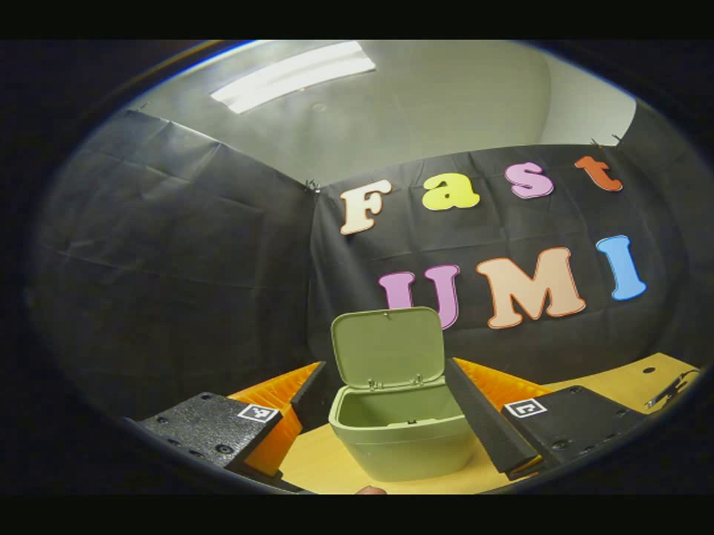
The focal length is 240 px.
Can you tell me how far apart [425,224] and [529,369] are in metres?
0.747

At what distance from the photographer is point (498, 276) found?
26.40 inches

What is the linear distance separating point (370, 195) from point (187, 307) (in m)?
0.963

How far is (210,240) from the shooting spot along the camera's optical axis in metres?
0.669

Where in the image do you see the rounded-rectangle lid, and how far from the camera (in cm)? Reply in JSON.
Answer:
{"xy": [388, 348], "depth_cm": 37.3}

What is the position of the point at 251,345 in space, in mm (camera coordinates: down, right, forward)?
(293, -363, 693)

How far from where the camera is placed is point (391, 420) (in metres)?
0.357

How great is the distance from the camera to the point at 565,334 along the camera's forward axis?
517mm

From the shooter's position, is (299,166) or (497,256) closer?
(497,256)

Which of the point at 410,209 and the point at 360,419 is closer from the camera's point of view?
the point at 360,419

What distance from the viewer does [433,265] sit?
815mm

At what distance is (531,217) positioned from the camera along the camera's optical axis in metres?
0.657

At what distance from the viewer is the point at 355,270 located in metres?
0.999

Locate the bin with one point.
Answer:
[401, 442]

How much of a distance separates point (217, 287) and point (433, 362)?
65.8 cm

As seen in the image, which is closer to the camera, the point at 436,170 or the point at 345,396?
the point at 345,396

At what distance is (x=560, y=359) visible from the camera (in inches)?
20.20

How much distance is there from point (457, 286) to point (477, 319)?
14.6cm

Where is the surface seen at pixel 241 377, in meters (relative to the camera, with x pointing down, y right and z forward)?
(0.396, -0.386, 0.615)
